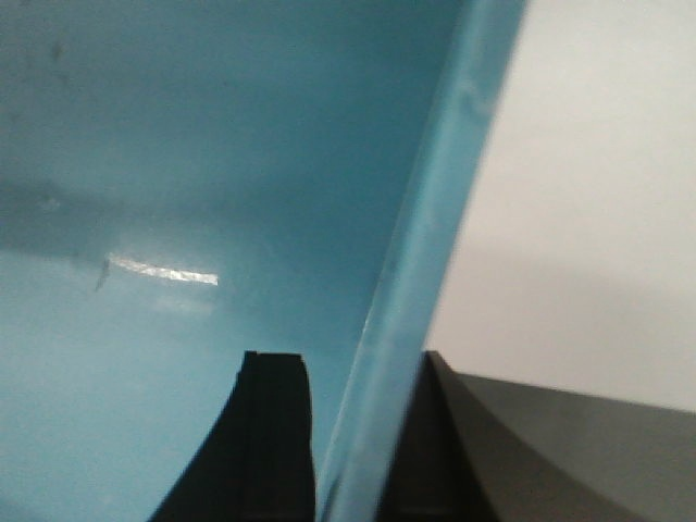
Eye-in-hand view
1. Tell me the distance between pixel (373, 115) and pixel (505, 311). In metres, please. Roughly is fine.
Looks like 0.12 m.
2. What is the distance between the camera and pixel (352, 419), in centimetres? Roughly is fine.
It's about 17 cm away.
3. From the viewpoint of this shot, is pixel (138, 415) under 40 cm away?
yes
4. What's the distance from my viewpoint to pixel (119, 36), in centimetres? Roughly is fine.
16 cm or so.
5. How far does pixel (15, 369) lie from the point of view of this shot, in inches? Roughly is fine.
About 7 in from the camera.
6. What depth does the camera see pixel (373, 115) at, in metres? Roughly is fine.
I'd say 0.17 m.
